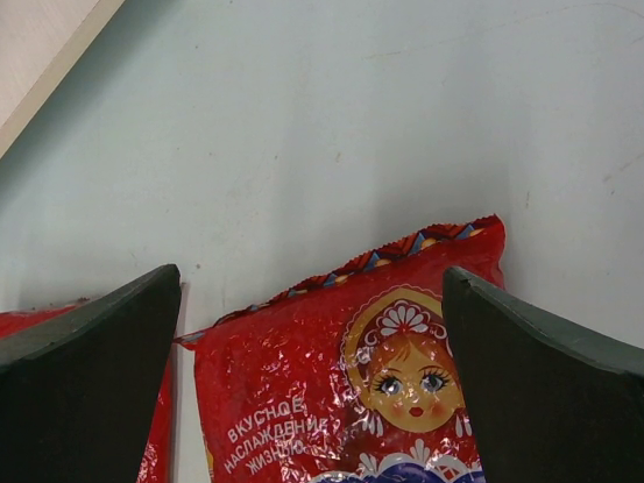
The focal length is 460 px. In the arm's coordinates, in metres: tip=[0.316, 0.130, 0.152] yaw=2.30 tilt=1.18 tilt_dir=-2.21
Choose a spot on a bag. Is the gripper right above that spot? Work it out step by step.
Bag: pixel (328, 392)
Going straight down, the gripper lands at: (396, 297)
Error right in the image ≈ -0.038 m
Error up in the image ≈ -0.048 m
Image right, in the arm's axes = (cos(yaw), sin(yaw)) = (cos(2.30), sin(2.30)) = (-0.666, 0.746)
Image up, in the arm's axes = (-sin(yaw), cos(yaw)) = (-0.746, -0.666)
Move = error right × image right + error up × image up = -0.038 × (-0.666, 0.746) + (-0.048) × (-0.746, -0.666) = (0.061, 0.004) m
Target = tip + move = (0.316, 0.130) + (0.061, 0.004) = (0.377, 0.134) m
Distance to move = √(0.061² + 0.004²) = 0.061 m
Lined up (within 0.02 m)? 0.061 ≥ 0.02, so no
